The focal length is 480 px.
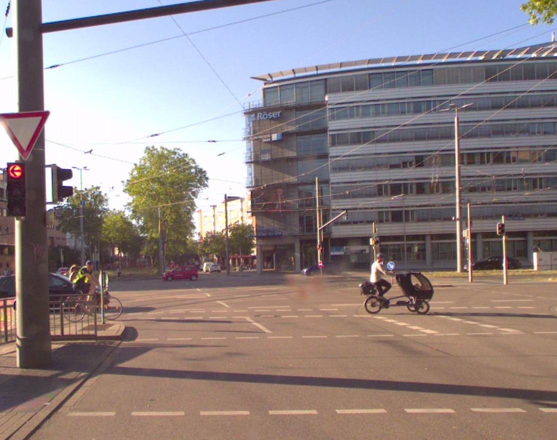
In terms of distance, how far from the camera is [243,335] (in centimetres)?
1021

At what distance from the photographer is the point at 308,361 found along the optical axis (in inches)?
298

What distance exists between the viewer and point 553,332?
1110cm

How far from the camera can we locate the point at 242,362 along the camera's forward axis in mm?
7463

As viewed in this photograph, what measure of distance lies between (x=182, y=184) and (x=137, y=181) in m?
8.16

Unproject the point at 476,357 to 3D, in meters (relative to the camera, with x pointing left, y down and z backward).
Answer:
(-3.06, 2.19, -8.29)

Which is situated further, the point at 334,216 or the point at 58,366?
the point at 334,216

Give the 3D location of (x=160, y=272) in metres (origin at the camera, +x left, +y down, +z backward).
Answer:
(16.71, 7.09, -65.01)

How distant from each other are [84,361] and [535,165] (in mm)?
66264

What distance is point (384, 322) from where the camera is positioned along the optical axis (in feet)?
42.0

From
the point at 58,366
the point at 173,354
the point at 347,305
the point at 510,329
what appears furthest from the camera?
the point at 347,305

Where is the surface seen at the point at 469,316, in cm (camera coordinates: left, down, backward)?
(-503, 264, -1421)

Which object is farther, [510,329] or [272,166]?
[272,166]

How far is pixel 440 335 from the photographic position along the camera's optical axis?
34.8ft

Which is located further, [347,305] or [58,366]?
[347,305]

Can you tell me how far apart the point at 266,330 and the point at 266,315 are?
10.8 feet

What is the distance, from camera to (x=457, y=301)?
18.8 m

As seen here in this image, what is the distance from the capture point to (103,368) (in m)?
6.80

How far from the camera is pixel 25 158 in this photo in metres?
7.01

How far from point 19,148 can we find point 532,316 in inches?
528

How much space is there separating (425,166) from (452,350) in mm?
57075

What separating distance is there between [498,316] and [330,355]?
7.72m

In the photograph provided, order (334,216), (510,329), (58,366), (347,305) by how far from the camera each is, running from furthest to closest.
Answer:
1. (334,216)
2. (347,305)
3. (510,329)
4. (58,366)
